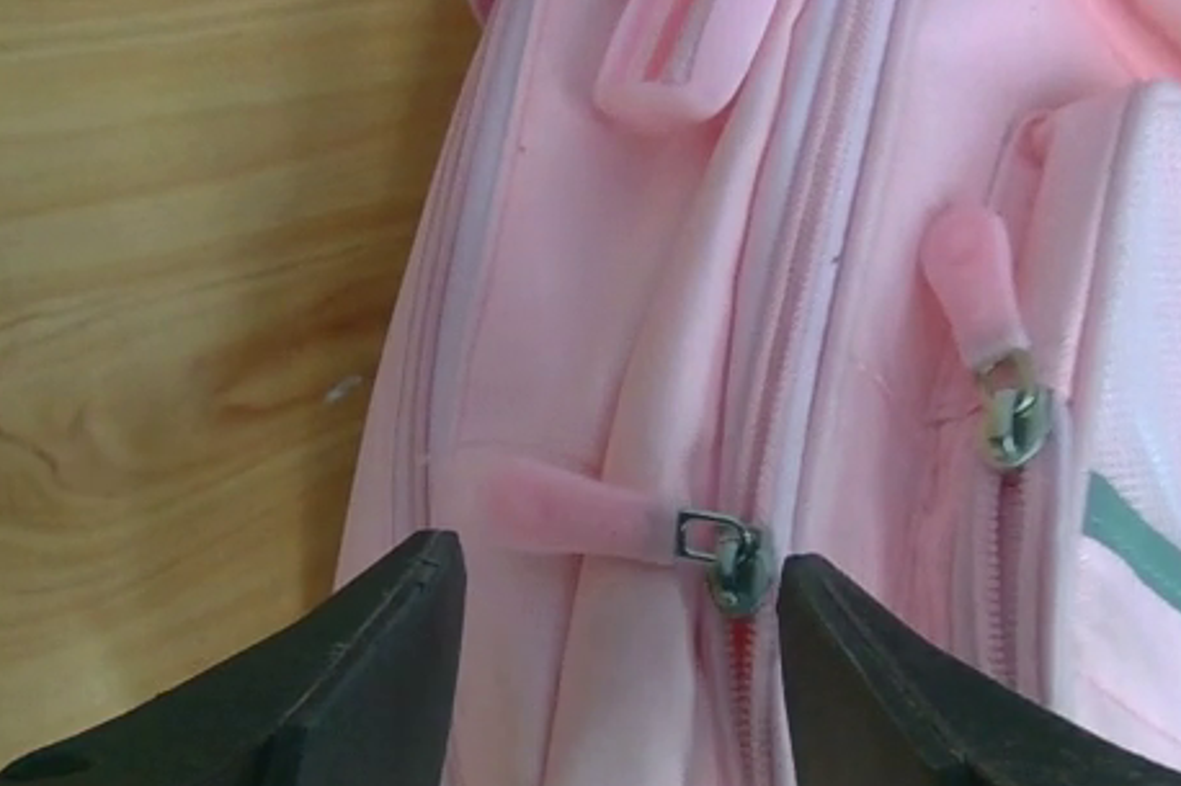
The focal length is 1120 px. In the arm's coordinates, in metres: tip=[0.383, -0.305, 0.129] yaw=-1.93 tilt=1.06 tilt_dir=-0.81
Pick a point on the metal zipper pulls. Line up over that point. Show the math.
Metal zipper pulls: at (718, 552)
Where the gripper would land: (592, 564)
Error right in the image ≈ 0.010 m
Error up in the image ≈ 0.002 m
Image right, in the arm's axes = (cos(yaw), sin(yaw)) = (cos(-1.93), sin(-1.93)) = (-0.352, -0.936)
Image up, in the arm's axes = (-sin(yaw), cos(yaw)) = (0.936, -0.352)
Move = error right × image right + error up × image up = 0.010 × (-0.352, -0.936) + 0.002 × (0.936, -0.352) = (-0.002, -0.010) m
Goal = tip + move = (0.383, -0.305) + (-0.002, -0.010) = (0.381, -0.315) m
Distance to move = √((-0.002)² + (-0.010)²) = 0.010 m
Lined up already (within 0.02 m)? 0.010 < 0.02, so yes
